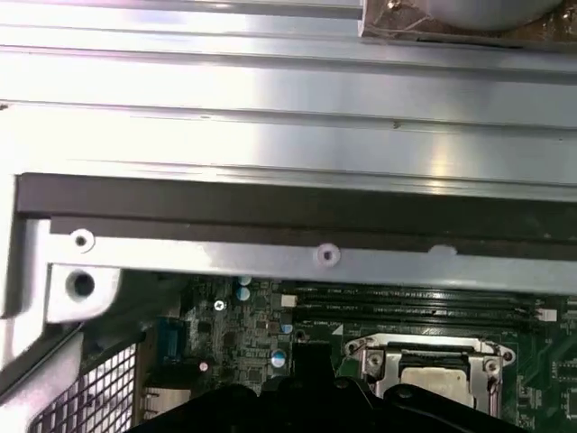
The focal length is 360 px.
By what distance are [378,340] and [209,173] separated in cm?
15.5

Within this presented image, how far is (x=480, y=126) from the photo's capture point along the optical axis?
250mm

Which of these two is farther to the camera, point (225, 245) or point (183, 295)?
point (183, 295)

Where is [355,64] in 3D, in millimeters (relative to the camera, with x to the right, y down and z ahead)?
(49, -110, 251)

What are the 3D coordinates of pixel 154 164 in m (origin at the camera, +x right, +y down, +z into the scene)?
(-0.092, -0.039, 0.249)

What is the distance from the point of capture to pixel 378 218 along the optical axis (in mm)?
71

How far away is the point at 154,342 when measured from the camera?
0.200 metres

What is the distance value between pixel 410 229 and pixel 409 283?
0.036ft

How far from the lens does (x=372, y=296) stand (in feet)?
0.709

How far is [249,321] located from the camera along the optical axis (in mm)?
217

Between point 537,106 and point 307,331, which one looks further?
point 537,106

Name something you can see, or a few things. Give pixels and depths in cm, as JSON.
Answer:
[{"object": "cpu cover", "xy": [442, 382], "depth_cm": 20.7}]

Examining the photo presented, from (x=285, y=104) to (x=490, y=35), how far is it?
148 mm

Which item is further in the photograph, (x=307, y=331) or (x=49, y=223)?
(x=307, y=331)

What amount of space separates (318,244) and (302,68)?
0.211 m

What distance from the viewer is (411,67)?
0.251 metres

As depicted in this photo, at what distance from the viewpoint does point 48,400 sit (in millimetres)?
86

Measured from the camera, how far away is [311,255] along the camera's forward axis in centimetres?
7.2
